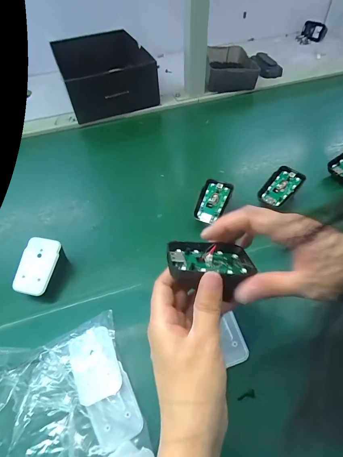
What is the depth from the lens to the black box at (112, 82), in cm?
60.9
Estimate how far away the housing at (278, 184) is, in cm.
41.6
